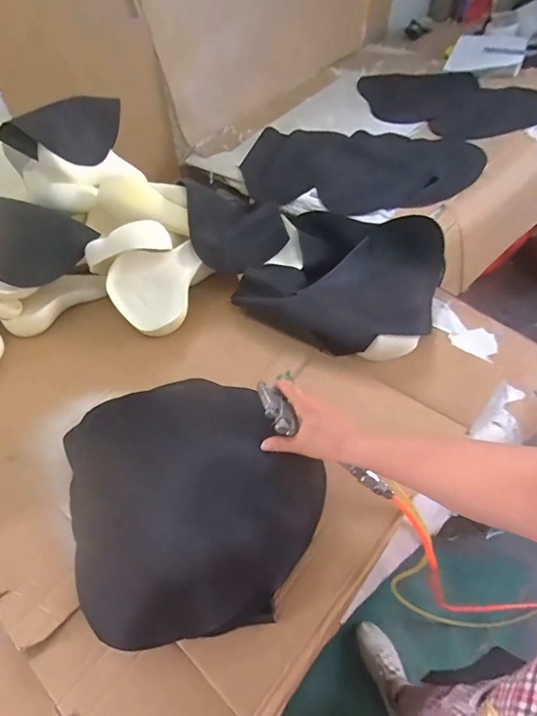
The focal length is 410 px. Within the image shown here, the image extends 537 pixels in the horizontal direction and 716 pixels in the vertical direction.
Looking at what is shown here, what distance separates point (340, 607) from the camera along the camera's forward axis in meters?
0.556

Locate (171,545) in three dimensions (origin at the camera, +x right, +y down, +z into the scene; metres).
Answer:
(-0.132, 0.253, 0.527)

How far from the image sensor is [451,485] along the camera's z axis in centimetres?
44.3

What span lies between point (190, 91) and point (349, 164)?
0.609 m

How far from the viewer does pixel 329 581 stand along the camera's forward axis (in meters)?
0.568

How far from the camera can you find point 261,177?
114.4 cm

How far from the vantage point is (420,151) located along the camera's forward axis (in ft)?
3.572

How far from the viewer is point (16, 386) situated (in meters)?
0.785

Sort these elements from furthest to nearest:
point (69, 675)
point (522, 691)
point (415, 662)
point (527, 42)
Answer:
point (527, 42) > point (415, 662) > point (69, 675) > point (522, 691)

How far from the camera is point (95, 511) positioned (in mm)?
528

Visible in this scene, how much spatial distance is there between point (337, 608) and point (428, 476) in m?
0.242

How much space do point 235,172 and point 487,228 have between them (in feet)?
2.342

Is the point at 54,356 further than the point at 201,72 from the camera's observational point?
No

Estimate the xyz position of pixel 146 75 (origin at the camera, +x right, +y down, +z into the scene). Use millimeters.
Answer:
(-334, -744, 1109)

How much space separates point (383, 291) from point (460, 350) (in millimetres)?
182

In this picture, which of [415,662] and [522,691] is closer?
[522,691]

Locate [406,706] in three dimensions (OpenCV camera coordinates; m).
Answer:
(0.291, 0.759, 0.901)

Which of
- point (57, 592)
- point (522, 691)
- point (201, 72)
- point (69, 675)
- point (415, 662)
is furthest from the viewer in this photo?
point (201, 72)

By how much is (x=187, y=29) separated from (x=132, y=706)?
1.536m

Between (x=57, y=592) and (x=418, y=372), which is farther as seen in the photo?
(x=418, y=372)

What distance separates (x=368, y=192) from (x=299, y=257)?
271mm

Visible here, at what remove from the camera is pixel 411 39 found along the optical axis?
5.069 feet

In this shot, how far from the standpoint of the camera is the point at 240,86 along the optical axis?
137.7cm
